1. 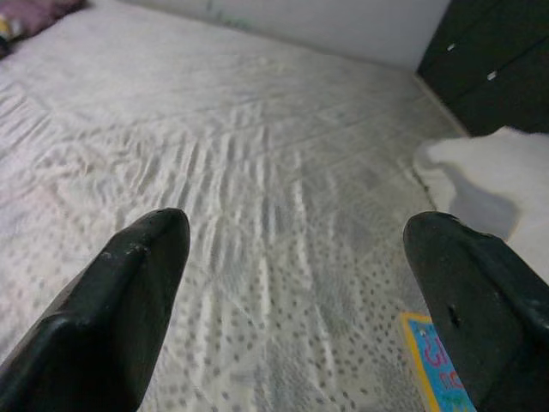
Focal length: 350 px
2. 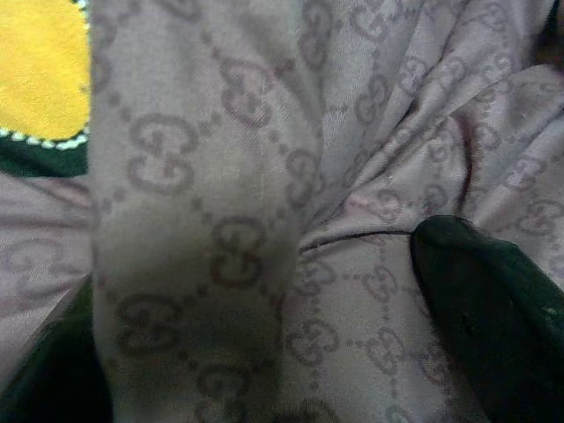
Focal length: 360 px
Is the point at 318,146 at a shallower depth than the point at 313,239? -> Yes.
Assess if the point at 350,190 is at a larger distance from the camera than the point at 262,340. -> Yes.
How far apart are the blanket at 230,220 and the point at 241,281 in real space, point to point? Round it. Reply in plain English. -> ~1 centimeter
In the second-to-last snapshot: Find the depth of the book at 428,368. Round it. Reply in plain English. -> Roughly 44 centimeters from the viewpoint.
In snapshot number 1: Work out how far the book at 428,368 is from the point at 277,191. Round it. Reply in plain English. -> ~36 centimeters
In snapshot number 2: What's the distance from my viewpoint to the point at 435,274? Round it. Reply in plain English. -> Somewhere near 8 centimeters.
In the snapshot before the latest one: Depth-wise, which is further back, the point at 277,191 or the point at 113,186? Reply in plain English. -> Farther: the point at 277,191
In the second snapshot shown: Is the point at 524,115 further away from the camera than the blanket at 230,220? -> Yes.
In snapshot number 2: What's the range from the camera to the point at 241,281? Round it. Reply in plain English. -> That's 6 centimeters.
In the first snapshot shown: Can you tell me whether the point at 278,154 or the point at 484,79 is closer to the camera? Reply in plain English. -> The point at 278,154, I think.
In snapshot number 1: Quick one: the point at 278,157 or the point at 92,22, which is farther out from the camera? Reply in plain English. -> The point at 92,22 is more distant.
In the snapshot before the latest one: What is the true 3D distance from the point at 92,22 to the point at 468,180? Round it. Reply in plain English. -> Somewhere around 108 centimeters.
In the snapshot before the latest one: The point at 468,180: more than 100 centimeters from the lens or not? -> No.
